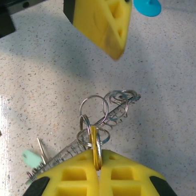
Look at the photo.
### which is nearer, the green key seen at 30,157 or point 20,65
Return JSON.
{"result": "green key seen at 30,157"}

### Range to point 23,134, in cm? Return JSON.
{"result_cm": 25.3}

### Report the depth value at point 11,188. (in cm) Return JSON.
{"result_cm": 22.5}

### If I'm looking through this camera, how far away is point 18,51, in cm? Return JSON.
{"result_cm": 30.3}

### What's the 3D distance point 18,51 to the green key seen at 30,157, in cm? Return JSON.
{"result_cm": 19.6}

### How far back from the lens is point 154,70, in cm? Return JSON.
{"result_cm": 33.9}

